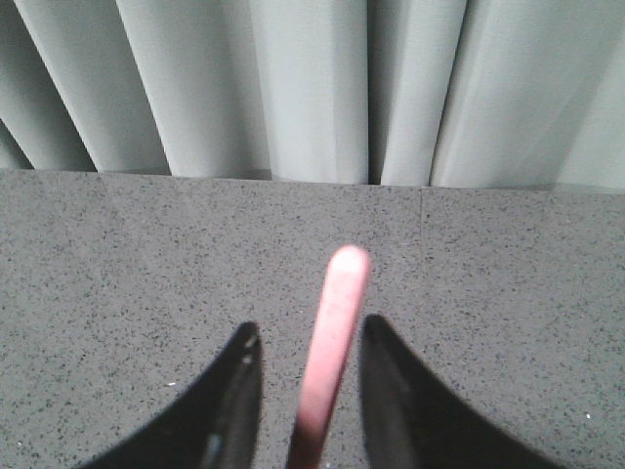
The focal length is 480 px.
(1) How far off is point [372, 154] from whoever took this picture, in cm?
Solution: 43.3
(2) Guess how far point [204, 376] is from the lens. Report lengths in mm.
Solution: 85
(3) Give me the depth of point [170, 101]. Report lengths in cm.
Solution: 40.1
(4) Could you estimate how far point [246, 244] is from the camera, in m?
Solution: 0.387
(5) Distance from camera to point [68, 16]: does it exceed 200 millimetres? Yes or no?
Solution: yes
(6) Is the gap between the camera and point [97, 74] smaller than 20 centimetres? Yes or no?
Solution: no
